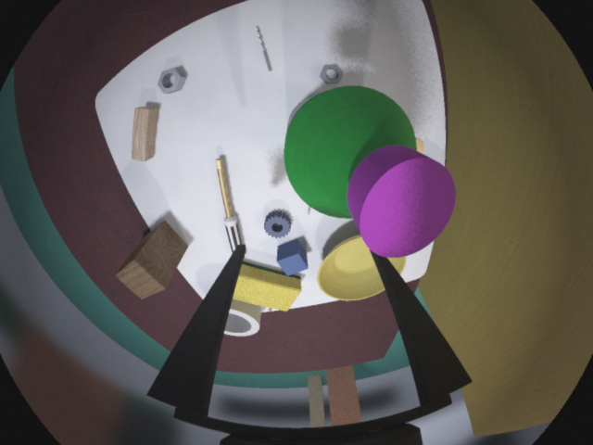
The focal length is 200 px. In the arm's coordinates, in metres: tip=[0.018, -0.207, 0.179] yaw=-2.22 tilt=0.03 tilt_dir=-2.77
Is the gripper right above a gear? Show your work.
Gear: at (275, 228)
Going straight down, the gripper lands at: (302, 197)
Gap right in the picture ≈ -0.033 m
Gap up in the picture ≈ -0.039 m
Picture right, in the arm's axes = (cos(yaw), sin(yaw)) = (cos(-2.22), sin(-2.22)) = (-0.605, -0.797)
Picture up, in the arm's axes = (-sin(yaw), cos(yaw)) = (0.797, -0.605)
Move = gap right × picture right + gap up × picture up = -0.033 × (-0.605, -0.797) + (-0.039) × (0.797, -0.605) = (-0.011, 0.050) m
New position = tip + move = (0.018, -0.207) + (-0.011, 0.050) = (0.007, -0.157) m
Distance to move = √((-0.011)² + 0.050²) = 0.051 m
Lined up (within 0.02 m)? 0.051 ≥ 0.02, so no
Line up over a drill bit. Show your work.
Drill bit: at (264, 50)
Going straight down, the gripper lands at: (302, 197)
Gap right in the picture ≈ -0.038 m
Gap up in the picture ≈ 0.163 m
Picture right, in the arm's axes = (cos(yaw), sin(yaw)) = (cos(-2.22), sin(-2.22)) = (-0.605, -0.797)
Picture up, in the arm's axes = (-sin(yaw), cos(yaw)) = (0.797, -0.605)
Move = gap right × picture right + gap up × picture up = -0.038 × (-0.605, -0.797) + 0.163 × (0.797, -0.605) = (0.153, -0.068) m
New position = tip + move = (0.018, -0.207) + (0.153, -0.068) = (0.171, -0.275) m
Distance to move = √(0.153² + (-0.068)²) = 0.167 m
Lined up before moving (within 0.02 m)? 0.167 ≥ 0.02, so no
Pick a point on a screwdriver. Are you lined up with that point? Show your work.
Screwdriver: at (230, 217)
Going straight down, the gripper lands at: (302, 197)
Gap right in the picture ≈ -0.086 m
Gap up in the picture ≈ -0.019 m
Picture right, in the arm's axes = (cos(yaw), sin(yaw)) = (cos(-2.22), sin(-2.22)) = (-0.605, -0.797)
Picture up, in the arm's axes = (-sin(yaw), cos(yaw)) = (0.797, -0.605)
Move = gap right × picture right + gap up × picture up = -0.086 × (-0.605, -0.797) + (-0.019) × (0.797, -0.605) = (0.037, 0.080) m
New position = tip + move = (0.018, -0.207) + (0.037, 0.080) = (0.055, -0.127) m
Distance to move = √(0.037² + 0.080²) = 0.088 m
Lined up (within 0.02 m)? 0.088 ≥ 0.02, so no
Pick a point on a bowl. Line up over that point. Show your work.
Bowl: at (352, 271)
Going straight down, the gripper lands at: (302, 197)
Gap right in the picture ≈ 0.082 m
Gap up in the picture ≈ -0.124 m
Picture right, in the arm's axes = (cos(yaw), sin(yaw)) = (cos(-2.22), sin(-2.22)) = (-0.605, -0.797)
Picture up, in the arm's axes = (-sin(yaw), cos(yaw)) = (0.797, -0.605)
Move = gap right × picture right + gap up × picture up = 0.082 × (-0.605, -0.797) + (-0.124) × (0.797, -0.605) = (-0.148, 0.010) m
New position = tip + move = (0.018, -0.207) + (-0.148, 0.010) = (-0.130, -0.197) m
Distance to move = √((-0.148)² + 0.010²) = 0.148 m
Lined up before moving (within 0.02 m)? 0.148 ≥ 0.02, so no
